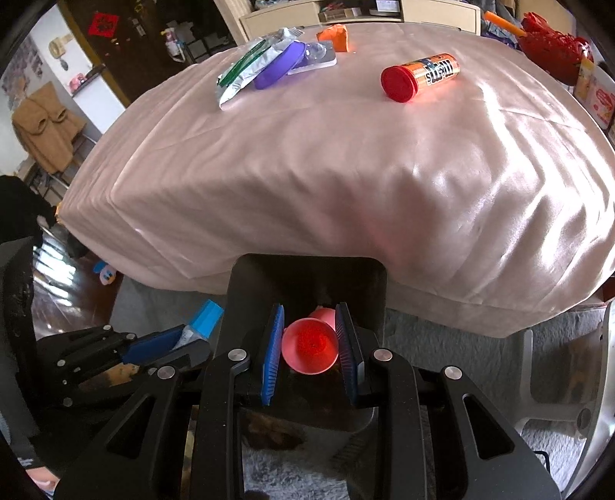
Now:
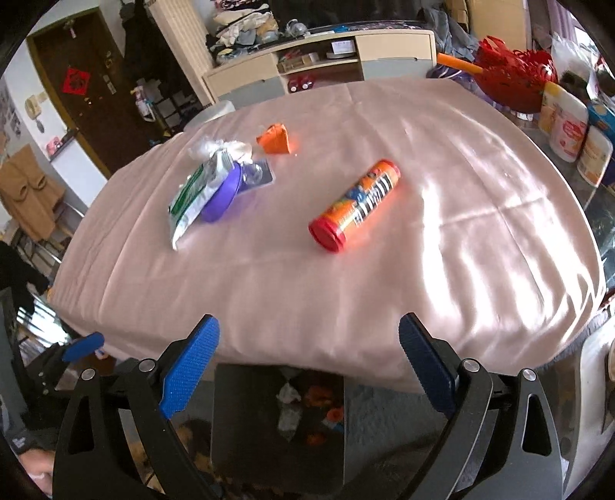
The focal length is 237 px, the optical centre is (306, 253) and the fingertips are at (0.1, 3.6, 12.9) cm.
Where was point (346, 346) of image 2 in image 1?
[432, 165]
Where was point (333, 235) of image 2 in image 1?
[408, 77]
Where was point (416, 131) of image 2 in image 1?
[466, 57]
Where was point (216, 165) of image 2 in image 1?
[283, 34]
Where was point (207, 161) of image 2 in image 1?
[270, 36]
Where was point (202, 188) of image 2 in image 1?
[266, 50]
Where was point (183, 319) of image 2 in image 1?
[224, 155]
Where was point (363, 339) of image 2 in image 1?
[448, 161]
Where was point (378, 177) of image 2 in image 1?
[443, 60]
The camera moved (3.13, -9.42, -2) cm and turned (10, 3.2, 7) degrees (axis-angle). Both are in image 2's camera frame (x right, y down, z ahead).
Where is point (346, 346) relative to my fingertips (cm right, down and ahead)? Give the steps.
Match in image 1: (432, 165)
Lens distortion: too large to triangulate
Depth ≈ 14.1 cm
Right of the camera ≈ 2.5 cm
Down from the camera ≈ 5.9 cm
Offset = (right, down, depth) − fingertips = (2.5, 5.9, 14.1) − (0.1, 3.6, 12.9) = (2.4, 2.3, 1.2) cm
Between the fingers? no
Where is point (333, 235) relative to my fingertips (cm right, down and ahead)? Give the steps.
Match in image 1: (408, 77)
Lens distortion: too large to triangulate
Depth ≈ 16.6 cm
Right of the camera = (x − centre x) × depth / focal length = (333 − 306) × 16.6 / 237 = 1.9 cm
Down from the camera = (y − centre y) × depth / focal length = (235 − 253) × 16.6 / 237 = -1.3 cm
Offset = (right, down, depth) − fingertips = (1.9, -1.3, 16.6) − (0.1, 3.6, 12.9) = (1.8, -4.9, 3.7) cm
Between the fingers? no
